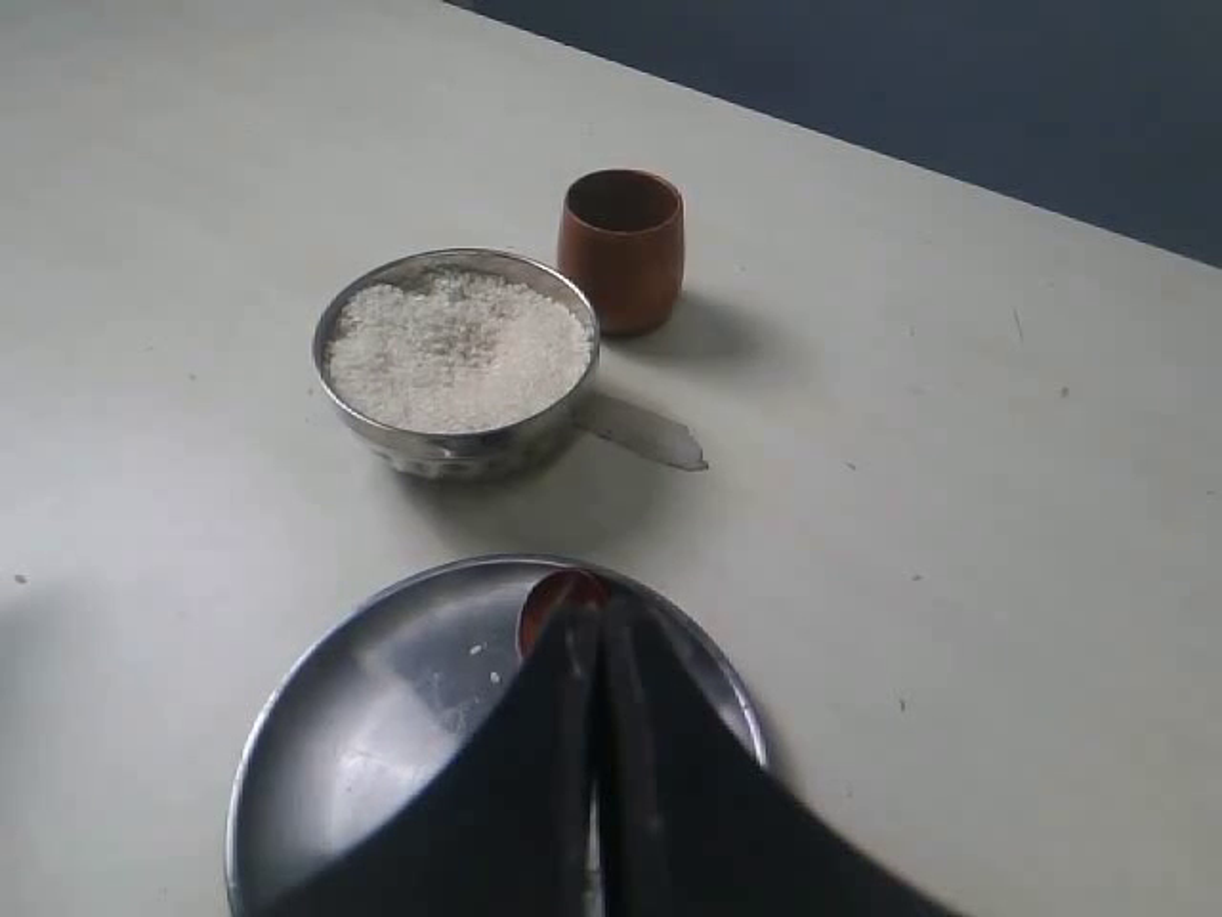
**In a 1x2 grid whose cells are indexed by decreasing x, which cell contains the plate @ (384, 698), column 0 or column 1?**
column 1

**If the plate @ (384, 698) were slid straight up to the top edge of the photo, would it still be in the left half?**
yes

